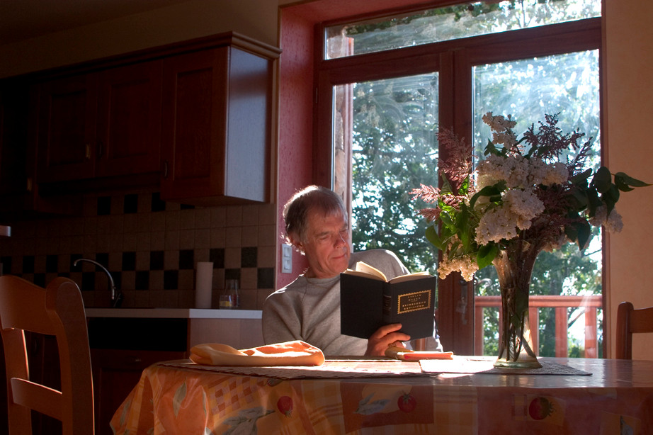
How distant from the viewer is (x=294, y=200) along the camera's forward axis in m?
2.61

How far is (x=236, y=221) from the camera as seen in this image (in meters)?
3.77

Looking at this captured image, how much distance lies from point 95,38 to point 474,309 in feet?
9.20

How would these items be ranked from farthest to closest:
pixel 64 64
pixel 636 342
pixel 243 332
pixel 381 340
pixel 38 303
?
1. pixel 64 64
2. pixel 243 332
3. pixel 636 342
4. pixel 381 340
5. pixel 38 303

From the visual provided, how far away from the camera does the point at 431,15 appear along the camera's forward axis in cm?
358

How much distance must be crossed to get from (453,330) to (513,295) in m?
1.89

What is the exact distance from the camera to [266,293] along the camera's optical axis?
3592mm

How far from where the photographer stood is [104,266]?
425cm

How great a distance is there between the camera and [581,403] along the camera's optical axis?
3.43 feet

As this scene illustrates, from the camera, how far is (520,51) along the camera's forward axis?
10.9 ft

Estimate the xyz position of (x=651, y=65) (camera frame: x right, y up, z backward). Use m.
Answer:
(1.34, 0.63, -2.96)

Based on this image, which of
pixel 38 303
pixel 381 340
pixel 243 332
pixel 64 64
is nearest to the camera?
pixel 38 303

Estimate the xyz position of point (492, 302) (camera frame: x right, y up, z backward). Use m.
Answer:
(0.76, -0.39, -3.29)

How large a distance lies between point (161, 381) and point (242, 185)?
2.23m

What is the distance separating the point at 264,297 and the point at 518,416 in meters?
2.63

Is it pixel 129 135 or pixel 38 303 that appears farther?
pixel 129 135

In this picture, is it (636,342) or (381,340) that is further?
(636,342)

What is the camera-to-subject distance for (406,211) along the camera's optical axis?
11.7 feet

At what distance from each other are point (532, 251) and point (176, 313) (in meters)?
2.07

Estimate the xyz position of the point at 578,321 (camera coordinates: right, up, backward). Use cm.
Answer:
(110, -45, -313)

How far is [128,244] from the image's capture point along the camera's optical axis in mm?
4164

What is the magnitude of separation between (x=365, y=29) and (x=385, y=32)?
125 millimetres

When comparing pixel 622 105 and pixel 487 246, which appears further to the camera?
pixel 622 105
